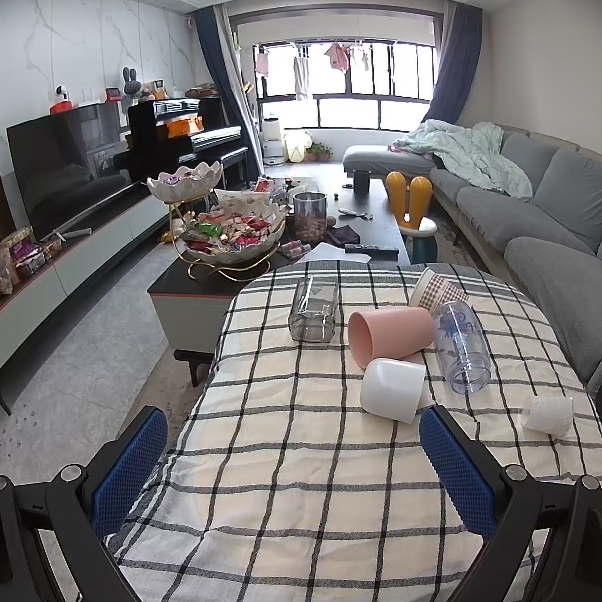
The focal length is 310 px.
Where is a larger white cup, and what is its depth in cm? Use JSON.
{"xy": [392, 387], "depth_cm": 30.2}
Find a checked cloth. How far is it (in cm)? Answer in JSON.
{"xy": [292, 508], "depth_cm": 26.0}
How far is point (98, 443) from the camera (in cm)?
82.7
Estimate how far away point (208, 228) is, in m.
0.767
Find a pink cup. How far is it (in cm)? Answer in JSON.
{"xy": [395, 332], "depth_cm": 36.7}
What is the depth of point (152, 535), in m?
0.218
